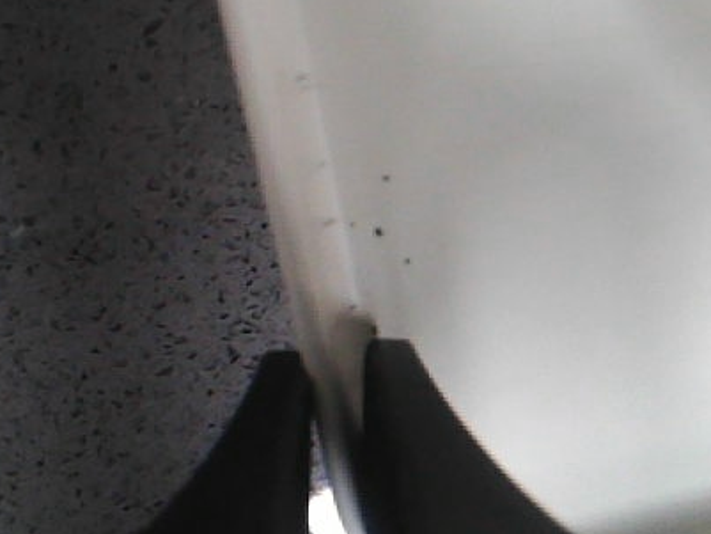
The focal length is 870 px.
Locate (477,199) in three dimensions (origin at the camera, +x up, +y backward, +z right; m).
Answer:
(0.010, -0.132, 0.018)

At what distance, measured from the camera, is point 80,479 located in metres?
0.217

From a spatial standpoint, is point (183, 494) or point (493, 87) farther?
point (493, 87)

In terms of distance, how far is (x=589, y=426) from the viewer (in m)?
0.141

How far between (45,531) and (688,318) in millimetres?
159

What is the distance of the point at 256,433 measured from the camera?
9.3cm

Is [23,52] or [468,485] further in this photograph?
[23,52]

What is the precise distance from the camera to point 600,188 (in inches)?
5.26

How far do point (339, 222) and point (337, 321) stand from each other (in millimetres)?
16

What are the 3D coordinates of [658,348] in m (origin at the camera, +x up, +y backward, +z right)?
(-0.012, -0.139, 0.047)

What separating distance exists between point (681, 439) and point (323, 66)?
0.080 m

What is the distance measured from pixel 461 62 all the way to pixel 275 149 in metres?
0.031

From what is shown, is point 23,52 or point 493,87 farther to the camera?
point 23,52

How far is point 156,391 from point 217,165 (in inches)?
2.22

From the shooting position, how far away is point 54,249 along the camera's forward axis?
0.208 meters

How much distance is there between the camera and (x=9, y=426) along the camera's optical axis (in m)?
0.214

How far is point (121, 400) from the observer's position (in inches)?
8.45

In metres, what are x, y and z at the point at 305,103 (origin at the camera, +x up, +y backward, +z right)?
(0.024, -0.128, -0.007)

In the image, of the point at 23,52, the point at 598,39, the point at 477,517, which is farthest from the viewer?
the point at 23,52

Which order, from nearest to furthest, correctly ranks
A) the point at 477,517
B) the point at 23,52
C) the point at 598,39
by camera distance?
the point at 477,517, the point at 598,39, the point at 23,52

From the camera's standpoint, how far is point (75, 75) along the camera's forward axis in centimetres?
20.3

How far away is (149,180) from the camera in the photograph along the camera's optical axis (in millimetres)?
208
